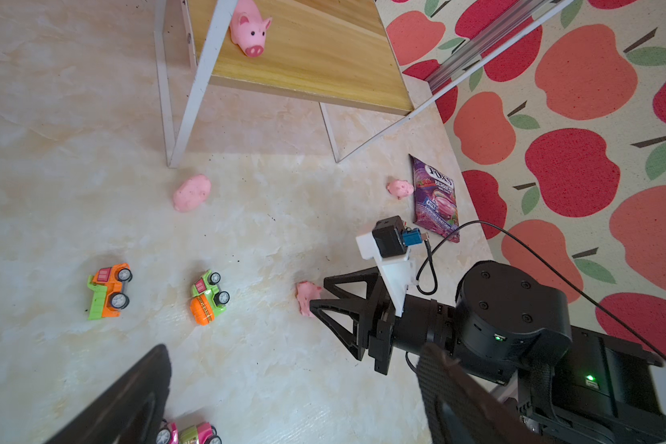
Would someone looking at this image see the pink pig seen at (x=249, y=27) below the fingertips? No.
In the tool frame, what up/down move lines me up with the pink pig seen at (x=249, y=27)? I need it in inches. You'd move 4.3 in up.
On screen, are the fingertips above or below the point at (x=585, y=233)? The fingertips appear below the point at (x=585, y=233) in the picture.
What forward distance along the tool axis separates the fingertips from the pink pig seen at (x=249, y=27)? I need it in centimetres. Around 20.7 cm to go.
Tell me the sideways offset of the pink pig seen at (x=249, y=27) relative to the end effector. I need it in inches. That's 1.4 in left.
